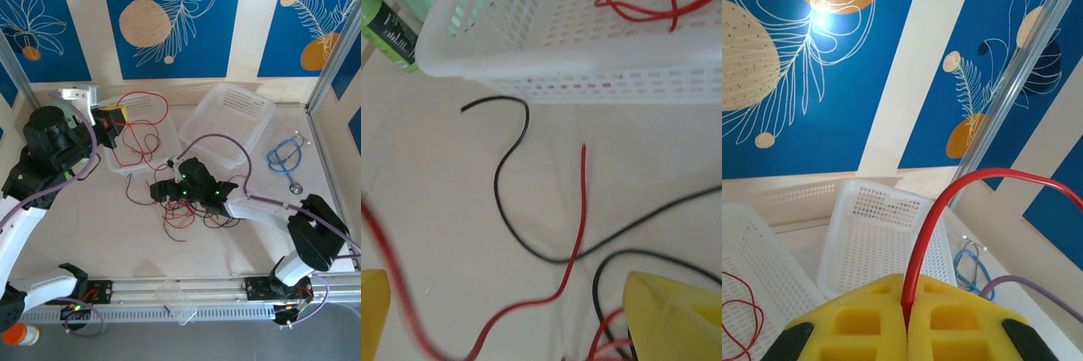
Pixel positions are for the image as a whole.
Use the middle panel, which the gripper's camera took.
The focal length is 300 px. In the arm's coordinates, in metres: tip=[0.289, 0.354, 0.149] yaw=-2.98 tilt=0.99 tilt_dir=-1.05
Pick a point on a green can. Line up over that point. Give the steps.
Green can: pixel (383, 24)
Spot straight below the gripper: (599, 302)
Offset right in the image ≈ -0.198 m
Offset up in the image ≈ 0.308 m
Image right, in the arm's axes = (cos(yaw), sin(yaw)) = (cos(-2.98), sin(-2.98)) = (-0.987, -0.161)
Image up, in the arm's axes = (-sin(yaw), cos(yaw)) = (0.161, -0.987)
Move = offset right × image right + offset up × image up = -0.198 × (-0.987, -0.161) + 0.308 × (0.161, -0.987) = (0.245, -0.272) m
Target = tip + move = (0.289, 0.354) + (0.245, -0.272) = (0.534, 0.082) m
Distance to move = √(0.245² + (-0.272)²) = 0.366 m
Lined up to begin with (within 0.02 m)? 0.366 ≥ 0.02, so no
